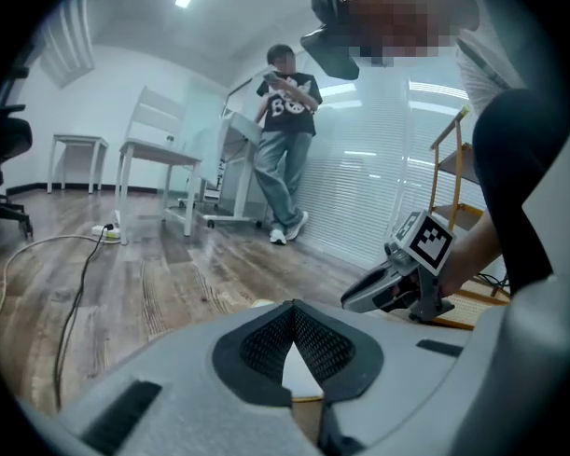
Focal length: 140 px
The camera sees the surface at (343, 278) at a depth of 625 millimeters.
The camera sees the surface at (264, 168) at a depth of 840 millimeters.
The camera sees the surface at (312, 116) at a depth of 856 millimeters.
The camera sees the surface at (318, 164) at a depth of 1049 millimeters.
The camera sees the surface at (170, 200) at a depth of 1558 millimeters.
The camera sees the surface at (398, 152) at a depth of 692 millimeters.
